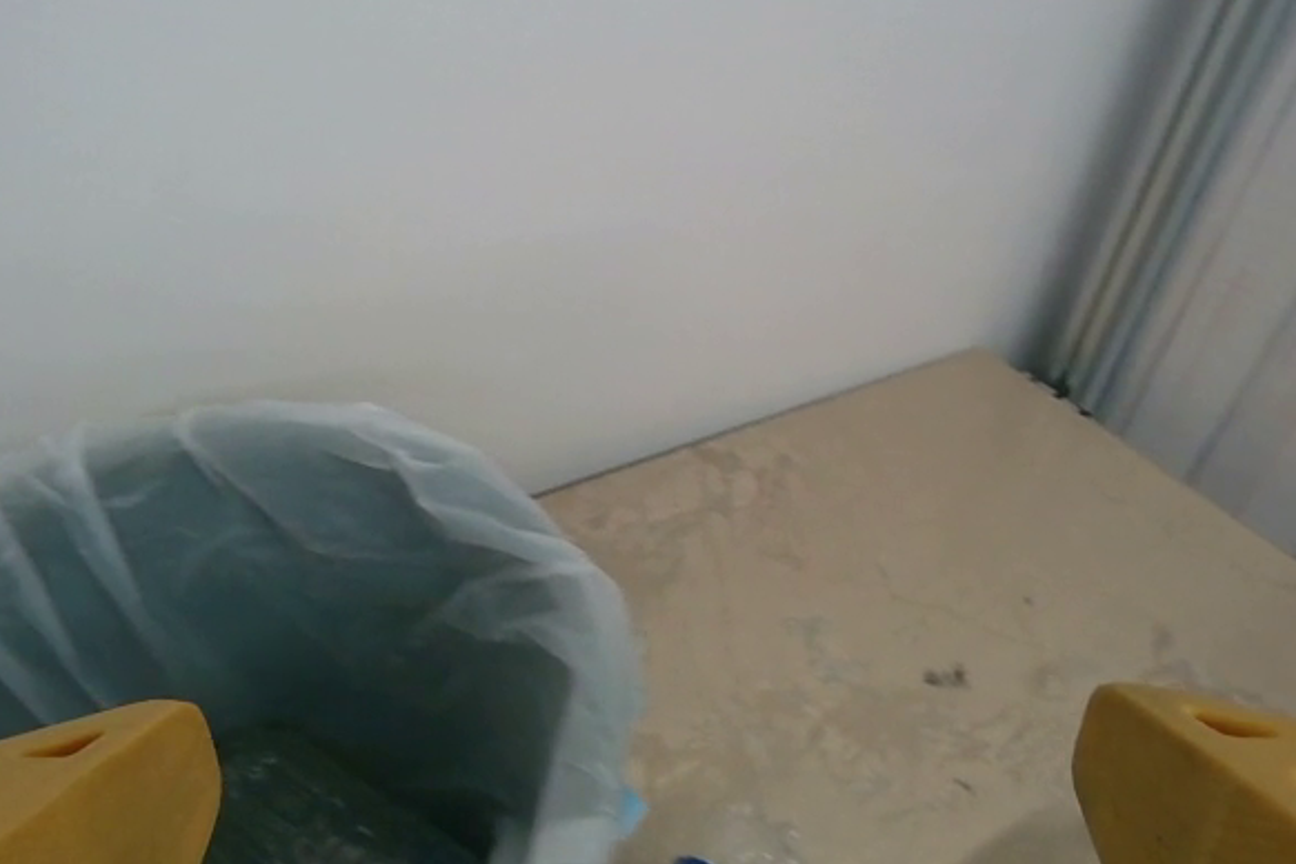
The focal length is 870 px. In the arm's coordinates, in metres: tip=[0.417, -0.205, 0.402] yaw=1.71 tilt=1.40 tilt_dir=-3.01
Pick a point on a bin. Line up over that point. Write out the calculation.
Bin: at (405, 554)
Going straight down, the gripper lands: below the image
Gap right in the image ≈ -0.078 m
Gap up in the image ≈ 0.167 m
Image right, in the arm's axes = (cos(yaw), sin(yaw)) = (cos(1.71), sin(1.71)) = (-0.139, 0.990)
Image up, in the arm's axes = (-sin(yaw), cos(yaw)) = (-0.990, -0.139)
Move = gap right × image right + gap up × image up = -0.078 × (-0.139, 0.990) + 0.167 × (-0.990, -0.139) = (-0.154, -0.100) m
Target = tip + move = (0.417, -0.205) + (-0.154, -0.100) = (0.263, -0.305) m
Distance to move = √((-0.154)² + (-0.100)²) = 0.184 m
Already lined up (within 0.02 m)? 0.184 ≥ 0.02, so no
